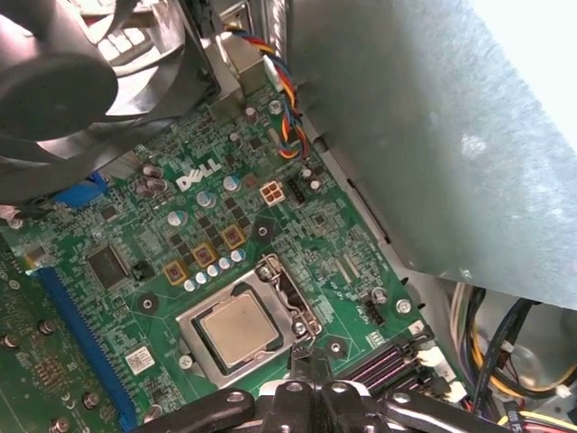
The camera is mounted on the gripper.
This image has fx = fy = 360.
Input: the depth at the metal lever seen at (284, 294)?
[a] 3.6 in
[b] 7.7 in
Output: [b] 7.7 in
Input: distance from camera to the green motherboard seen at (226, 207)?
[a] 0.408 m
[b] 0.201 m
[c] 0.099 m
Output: [b] 0.201 m
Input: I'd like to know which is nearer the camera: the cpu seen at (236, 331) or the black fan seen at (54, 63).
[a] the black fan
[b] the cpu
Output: [a] the black fan
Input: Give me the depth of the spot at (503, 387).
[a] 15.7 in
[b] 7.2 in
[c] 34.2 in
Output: [b] 7.2 in
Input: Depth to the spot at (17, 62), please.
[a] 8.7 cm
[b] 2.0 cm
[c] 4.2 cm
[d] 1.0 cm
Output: [a] 8.7 cm
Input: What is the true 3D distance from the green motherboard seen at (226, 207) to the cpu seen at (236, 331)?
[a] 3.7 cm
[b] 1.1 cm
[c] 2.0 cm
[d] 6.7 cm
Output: [d] 6.7 cm
